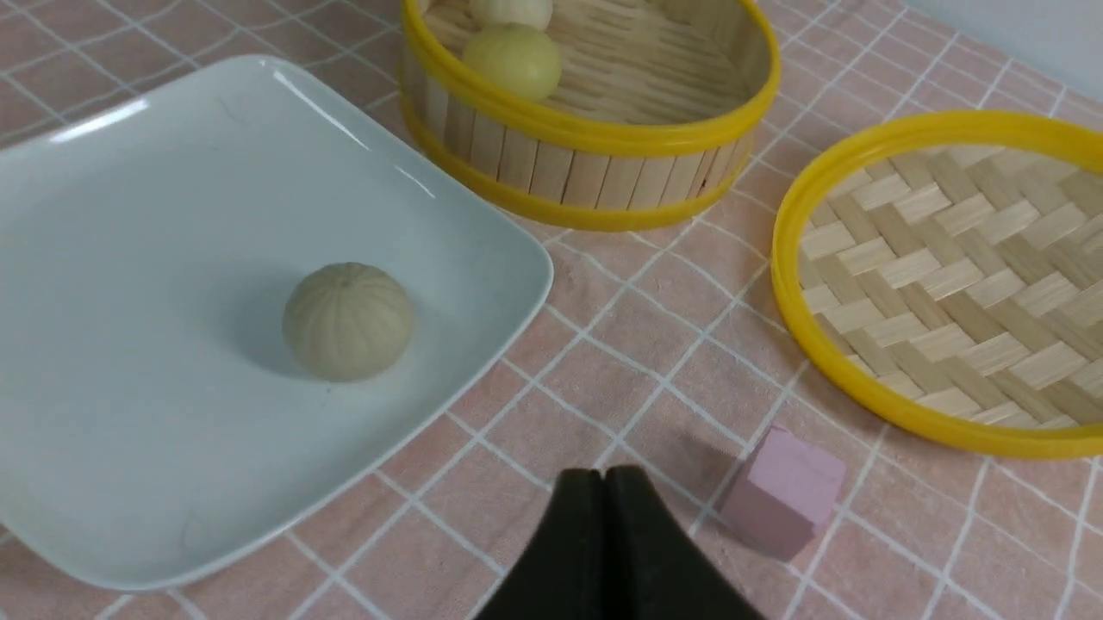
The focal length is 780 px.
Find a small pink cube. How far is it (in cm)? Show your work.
Pixel: (787, 487)
Opposite edges: (756, 547), (811, 444)
Size in pixels = sqrt((811 - 756)^2 + (547 - 444)^2) = 117 px
Actual size: about 4.9 cm
Distance from the camera = focal length * actual size / size in pixels = 780 * 4.9 / 117 = 32.7 cm
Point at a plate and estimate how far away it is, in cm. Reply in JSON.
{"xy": [231, 183], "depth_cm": 40.3}
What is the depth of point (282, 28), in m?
0.50
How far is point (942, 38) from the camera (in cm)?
65.8
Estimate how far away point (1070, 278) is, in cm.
42.4
